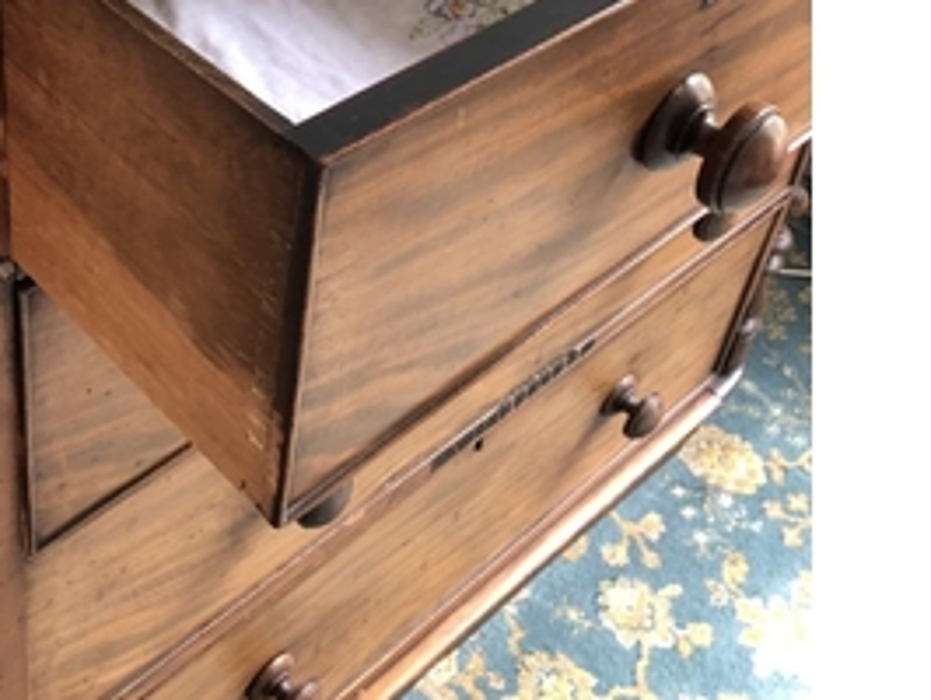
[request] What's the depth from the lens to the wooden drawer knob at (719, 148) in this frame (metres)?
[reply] around 0.955 metres
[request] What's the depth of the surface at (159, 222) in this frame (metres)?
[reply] around 0.860 metres
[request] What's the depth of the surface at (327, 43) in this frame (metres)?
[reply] around 1.066 metres
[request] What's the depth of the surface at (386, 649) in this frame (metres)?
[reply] around 1.429 metres
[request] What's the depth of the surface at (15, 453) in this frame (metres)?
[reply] around 1.029 metres
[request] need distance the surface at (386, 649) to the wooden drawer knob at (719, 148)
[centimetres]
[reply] around 59.5 centimetres
